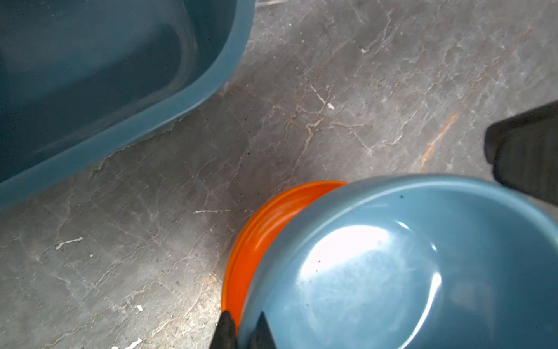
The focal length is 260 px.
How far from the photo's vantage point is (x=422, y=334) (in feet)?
0.433

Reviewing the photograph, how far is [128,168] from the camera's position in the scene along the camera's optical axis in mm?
153

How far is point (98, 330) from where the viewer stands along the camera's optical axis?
0.150m

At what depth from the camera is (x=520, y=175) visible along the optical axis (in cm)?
9.2

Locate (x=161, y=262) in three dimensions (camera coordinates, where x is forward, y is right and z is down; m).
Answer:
(0.162, -0.078, 0.054)

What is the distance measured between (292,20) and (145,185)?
14.8 centimetres

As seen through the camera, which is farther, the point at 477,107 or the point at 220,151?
the point at 477,107

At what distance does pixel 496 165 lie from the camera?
0.095 metres

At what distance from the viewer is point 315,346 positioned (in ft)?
0.403

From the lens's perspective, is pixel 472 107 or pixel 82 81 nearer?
pixel 82 81

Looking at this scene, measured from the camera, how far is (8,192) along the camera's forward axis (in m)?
0.076

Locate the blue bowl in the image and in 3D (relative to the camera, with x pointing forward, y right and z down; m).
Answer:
(418, 290), at (0.131, 0.063, 0.050)

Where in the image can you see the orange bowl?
[256,234]

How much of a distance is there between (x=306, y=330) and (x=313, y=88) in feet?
0.478

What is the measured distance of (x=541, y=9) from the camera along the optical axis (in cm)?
27.1

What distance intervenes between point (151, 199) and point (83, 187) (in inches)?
1.59

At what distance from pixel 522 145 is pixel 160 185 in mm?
167

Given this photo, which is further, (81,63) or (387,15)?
(387,15)

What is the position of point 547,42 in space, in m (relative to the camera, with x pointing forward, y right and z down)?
(0.275, 0.242, -0.113)
